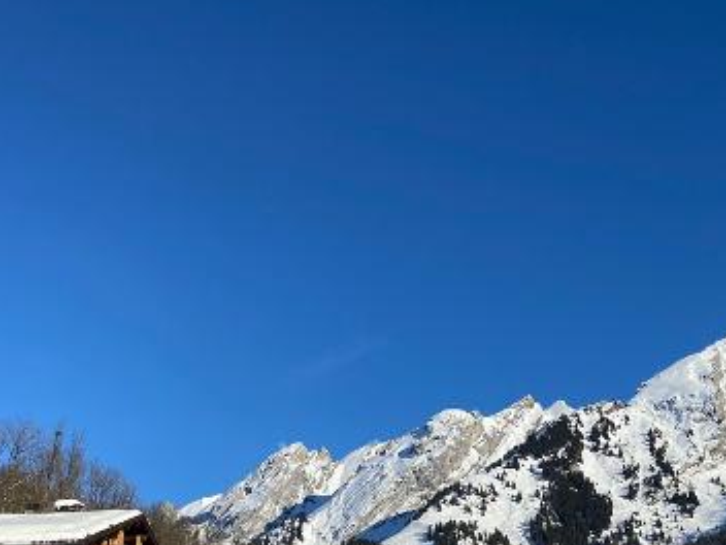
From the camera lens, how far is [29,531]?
1992 inches

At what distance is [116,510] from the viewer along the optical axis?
183ft

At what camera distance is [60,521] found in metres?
52.4

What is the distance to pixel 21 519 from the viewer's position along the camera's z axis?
53.1 metres
